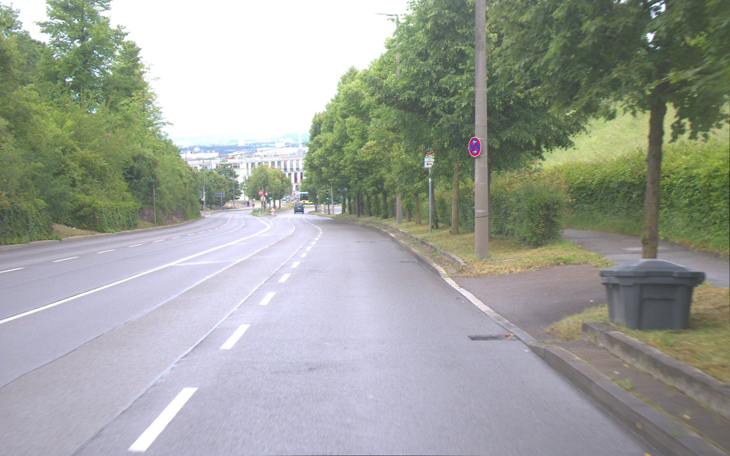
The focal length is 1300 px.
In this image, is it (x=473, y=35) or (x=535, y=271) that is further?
(x=473, y=35)

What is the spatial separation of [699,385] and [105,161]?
57120mm

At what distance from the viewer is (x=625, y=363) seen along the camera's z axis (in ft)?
37.0

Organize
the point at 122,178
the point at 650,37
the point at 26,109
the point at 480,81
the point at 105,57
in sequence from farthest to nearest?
the point at 105,57
the point at 122,178
the point at 26,109
the point at 480,81
the point at 650,37

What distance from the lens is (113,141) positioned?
6712 cm

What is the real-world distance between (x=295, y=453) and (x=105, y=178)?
56737 mm

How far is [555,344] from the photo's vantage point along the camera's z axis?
13613 mm

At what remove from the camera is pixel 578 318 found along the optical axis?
15.9 metres

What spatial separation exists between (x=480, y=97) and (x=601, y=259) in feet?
21.4

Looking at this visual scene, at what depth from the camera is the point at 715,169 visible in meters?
26.1

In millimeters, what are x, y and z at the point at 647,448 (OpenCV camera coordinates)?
(1823, 1431, 8341)

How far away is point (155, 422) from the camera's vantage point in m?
9.15

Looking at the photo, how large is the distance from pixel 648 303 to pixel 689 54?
3.39m

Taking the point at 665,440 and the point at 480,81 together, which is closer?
the point at 665,440

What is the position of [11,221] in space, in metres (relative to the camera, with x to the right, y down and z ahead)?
(-11.86, -0.06, 44.01)

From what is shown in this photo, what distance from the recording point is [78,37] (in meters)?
78.7

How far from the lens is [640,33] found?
14.2m

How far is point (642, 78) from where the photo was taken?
1385 cm

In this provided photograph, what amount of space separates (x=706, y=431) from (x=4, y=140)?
132ft

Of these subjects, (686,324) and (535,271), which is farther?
(535,271)

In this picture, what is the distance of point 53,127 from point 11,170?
1620cm

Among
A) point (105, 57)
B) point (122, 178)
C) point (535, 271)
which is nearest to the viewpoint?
point (535, 271)

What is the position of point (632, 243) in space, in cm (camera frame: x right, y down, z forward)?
(617, 46, 2982)
